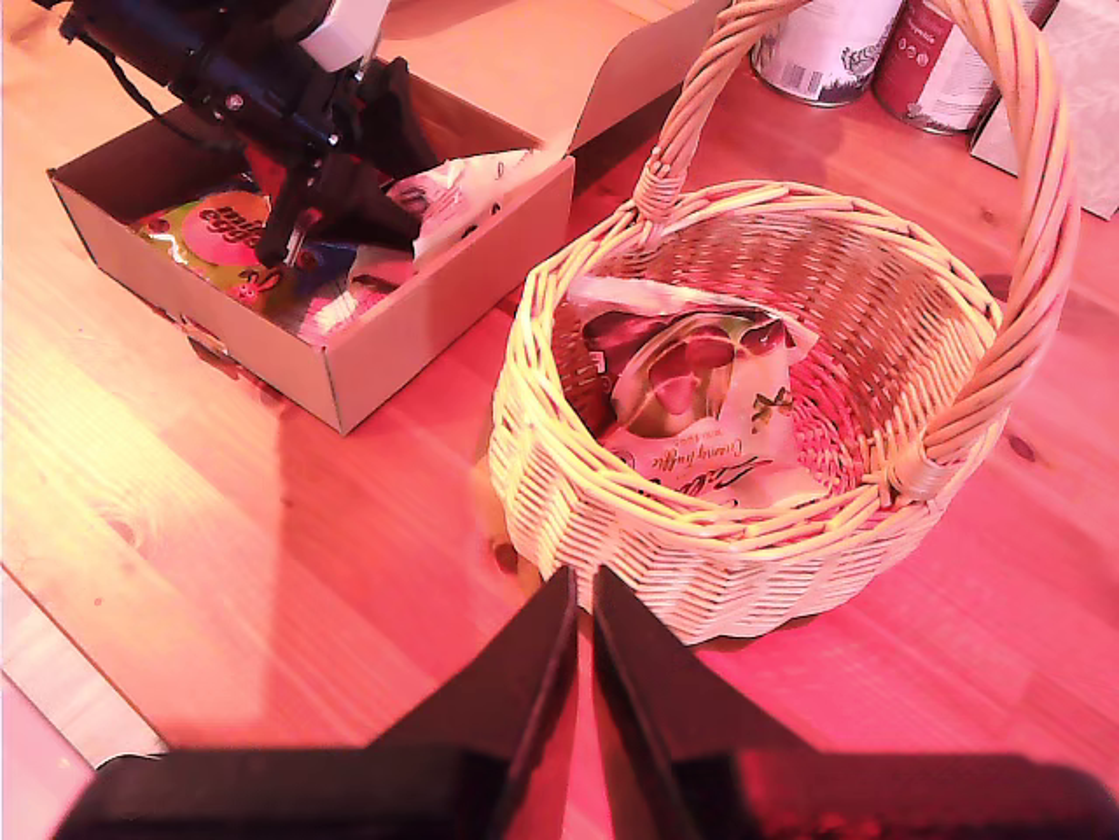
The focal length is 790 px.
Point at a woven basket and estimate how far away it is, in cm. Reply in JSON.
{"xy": [700, 560], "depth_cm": 28.2}
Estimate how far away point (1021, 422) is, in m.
0.46
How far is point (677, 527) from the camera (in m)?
0.27
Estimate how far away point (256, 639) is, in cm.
35.0
